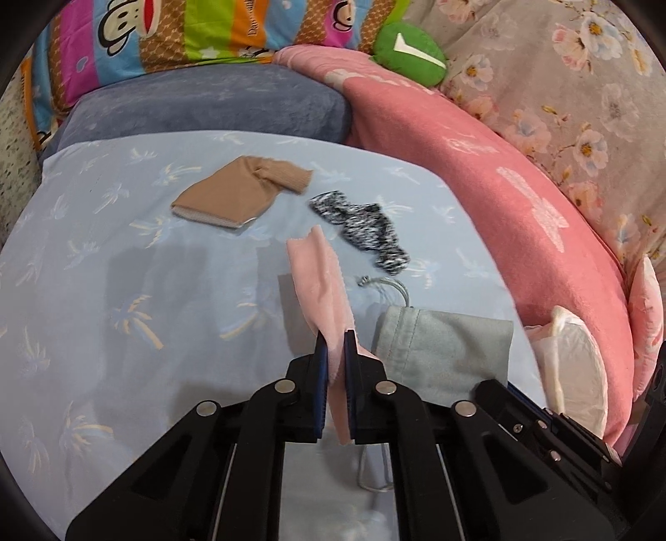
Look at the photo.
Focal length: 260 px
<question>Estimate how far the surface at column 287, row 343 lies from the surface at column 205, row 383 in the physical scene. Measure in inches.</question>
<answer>The surface at column 205, row 383 and the surface at column 287, row 343 are 2.4 in apart.</answer>
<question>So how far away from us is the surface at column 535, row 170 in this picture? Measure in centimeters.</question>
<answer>From where the picture was taken, the surface at column 535, row 170 is about 64.9 cm away.</answer>
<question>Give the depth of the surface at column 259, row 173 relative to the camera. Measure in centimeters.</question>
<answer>Seen from the camera, the surface at column 259, row 173 lies at a depth of 22.3 cm.</answer>
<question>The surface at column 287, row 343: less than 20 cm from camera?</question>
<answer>yes</answer>
